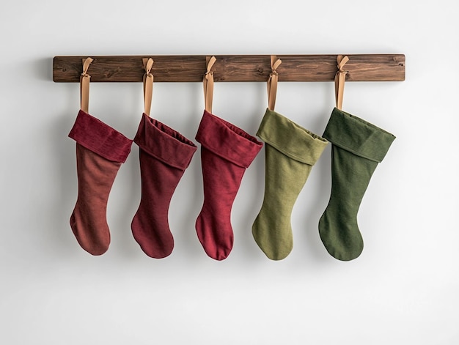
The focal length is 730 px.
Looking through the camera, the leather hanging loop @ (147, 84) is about 7 feet away.
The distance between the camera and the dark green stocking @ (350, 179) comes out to 7 feet.
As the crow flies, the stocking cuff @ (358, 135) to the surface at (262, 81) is 1 foot.
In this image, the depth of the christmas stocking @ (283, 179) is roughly 7 feet.
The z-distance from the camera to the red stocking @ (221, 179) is 7 feet.
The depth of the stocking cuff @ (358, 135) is 7 feet.
